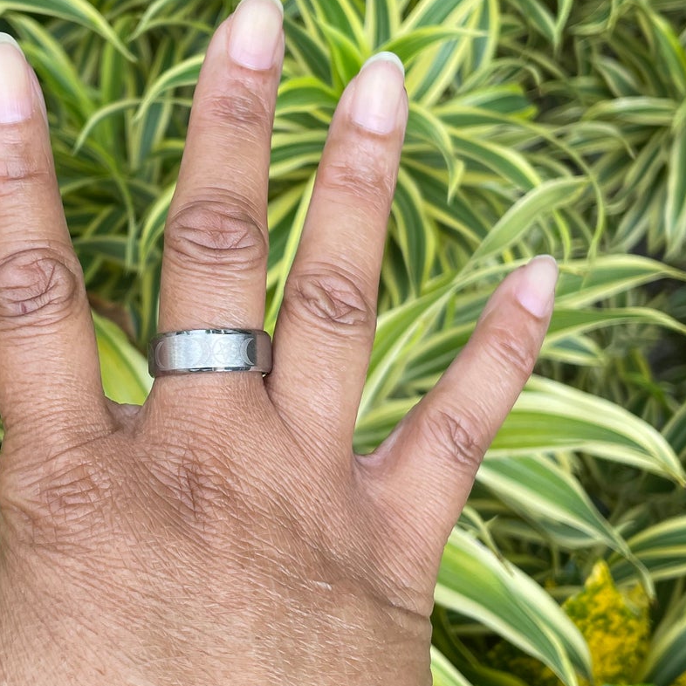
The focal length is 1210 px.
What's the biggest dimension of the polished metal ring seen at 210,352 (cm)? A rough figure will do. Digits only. 2
